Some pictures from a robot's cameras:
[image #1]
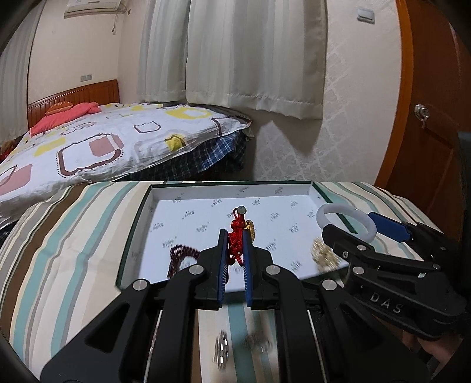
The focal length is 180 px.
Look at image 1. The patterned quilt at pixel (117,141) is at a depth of 54.7 cm.
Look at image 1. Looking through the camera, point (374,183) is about 66.2 cm away.
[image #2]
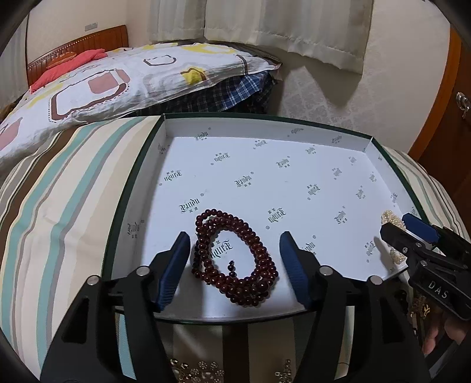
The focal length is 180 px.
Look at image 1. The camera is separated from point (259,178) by 106.8 cm.
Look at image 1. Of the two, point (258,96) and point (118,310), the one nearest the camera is point (118,310).
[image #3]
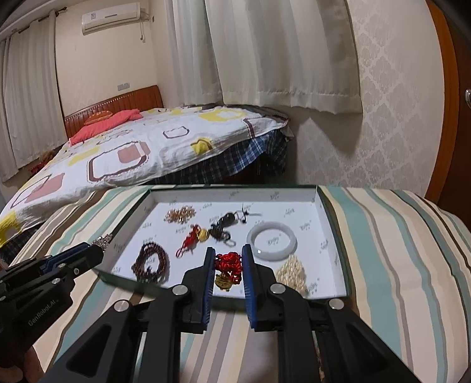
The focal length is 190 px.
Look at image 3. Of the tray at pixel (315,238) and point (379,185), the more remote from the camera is point (379,185).
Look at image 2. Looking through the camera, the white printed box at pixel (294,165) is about 20.4 cm away.
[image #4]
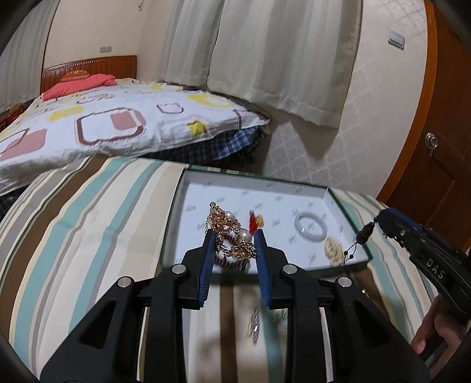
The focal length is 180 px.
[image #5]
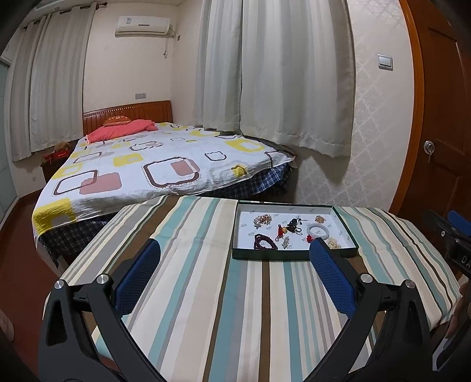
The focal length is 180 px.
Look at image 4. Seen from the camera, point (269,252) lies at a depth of 9.1 cm.
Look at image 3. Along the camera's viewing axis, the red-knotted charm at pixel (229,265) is 10.9 cm out.
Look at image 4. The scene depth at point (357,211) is 39.1 cm.
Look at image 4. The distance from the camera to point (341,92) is 61.6 cm.
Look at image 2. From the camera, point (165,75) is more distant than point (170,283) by 36.1 cm.
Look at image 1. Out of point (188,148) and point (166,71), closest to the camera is point (188,148).
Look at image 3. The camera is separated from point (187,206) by 34.9 cm.
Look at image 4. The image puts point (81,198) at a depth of 24.1 cm.
